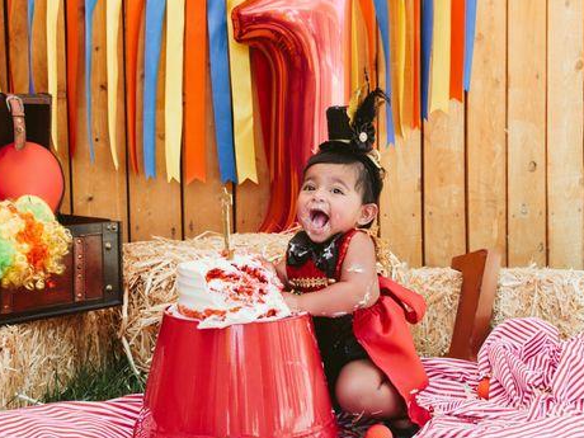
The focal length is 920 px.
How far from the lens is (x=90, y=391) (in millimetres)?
2236

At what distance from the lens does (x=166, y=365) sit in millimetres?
1668

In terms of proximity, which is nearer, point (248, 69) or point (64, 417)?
point (64, 417)

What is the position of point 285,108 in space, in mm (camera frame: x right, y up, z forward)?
(-21, 333, 2764)

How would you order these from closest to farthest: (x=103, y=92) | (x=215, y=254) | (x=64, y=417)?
(x=64, y=417), (x=215, y=254), (x=103, y=92)

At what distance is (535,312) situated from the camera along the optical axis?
2.58 metres

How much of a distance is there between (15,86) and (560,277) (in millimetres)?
1694

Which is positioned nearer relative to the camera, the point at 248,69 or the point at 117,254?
the point at 117,254

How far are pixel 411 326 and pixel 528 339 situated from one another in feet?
1.26

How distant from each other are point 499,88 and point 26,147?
1.63 meters

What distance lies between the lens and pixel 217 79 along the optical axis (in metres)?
2.84

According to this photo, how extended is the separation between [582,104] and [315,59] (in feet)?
3.74

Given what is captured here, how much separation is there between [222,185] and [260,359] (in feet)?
4.47

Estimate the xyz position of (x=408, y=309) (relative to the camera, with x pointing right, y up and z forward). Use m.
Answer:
(0.26, -0.20, 2.08)

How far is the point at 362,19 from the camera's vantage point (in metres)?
2.98

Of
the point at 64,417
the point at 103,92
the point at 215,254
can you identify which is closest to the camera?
the point at 64,417

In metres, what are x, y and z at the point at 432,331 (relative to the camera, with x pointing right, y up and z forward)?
(0.40, -0.32, 2.64)

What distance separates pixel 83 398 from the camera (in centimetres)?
220

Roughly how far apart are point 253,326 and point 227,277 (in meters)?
0.11

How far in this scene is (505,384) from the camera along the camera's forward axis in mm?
2172

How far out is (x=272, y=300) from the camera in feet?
5.62

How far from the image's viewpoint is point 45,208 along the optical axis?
2187 millimetres

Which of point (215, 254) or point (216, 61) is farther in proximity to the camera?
point (216, 61)
